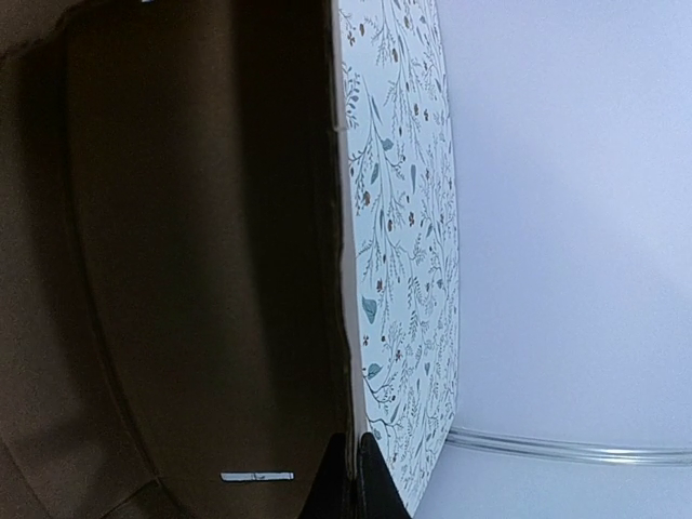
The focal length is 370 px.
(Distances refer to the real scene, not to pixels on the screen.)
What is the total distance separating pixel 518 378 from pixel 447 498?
27.4 cm

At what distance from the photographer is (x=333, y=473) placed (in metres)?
0.068

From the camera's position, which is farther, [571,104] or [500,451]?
[500,451]

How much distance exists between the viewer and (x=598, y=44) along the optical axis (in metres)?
0.394

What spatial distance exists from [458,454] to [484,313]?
13.27 inches

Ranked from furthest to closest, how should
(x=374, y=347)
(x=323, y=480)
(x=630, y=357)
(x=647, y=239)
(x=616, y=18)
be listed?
(x=630, y=357)
(x=647, y=239)
(x=616, y=18)
(x=374, y=347)
(x=323, y=480)

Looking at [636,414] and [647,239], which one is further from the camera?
[636,414]

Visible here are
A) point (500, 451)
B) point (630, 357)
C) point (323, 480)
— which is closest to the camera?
point (323, 480)

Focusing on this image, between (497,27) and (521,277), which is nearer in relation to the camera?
(497,27)

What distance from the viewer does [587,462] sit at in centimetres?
58.8

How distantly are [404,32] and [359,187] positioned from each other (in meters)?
0.221

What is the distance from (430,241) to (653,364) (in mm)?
511

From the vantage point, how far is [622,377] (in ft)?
1.754

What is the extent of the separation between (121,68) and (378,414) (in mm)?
343

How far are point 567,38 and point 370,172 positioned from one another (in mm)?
419

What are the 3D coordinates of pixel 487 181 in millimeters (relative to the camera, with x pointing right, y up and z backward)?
(222, 122, -553)

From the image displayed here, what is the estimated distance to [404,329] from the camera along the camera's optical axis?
0.386m

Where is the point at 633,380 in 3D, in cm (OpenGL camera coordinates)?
(53.8, -23.1, -52.5)

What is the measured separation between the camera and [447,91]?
52.1cm

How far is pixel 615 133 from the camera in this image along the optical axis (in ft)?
1.410

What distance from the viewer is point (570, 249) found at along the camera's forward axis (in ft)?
1.713

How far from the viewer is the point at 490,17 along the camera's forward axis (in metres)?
0.454

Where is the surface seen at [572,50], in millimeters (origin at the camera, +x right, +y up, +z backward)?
(333, 307, -417)
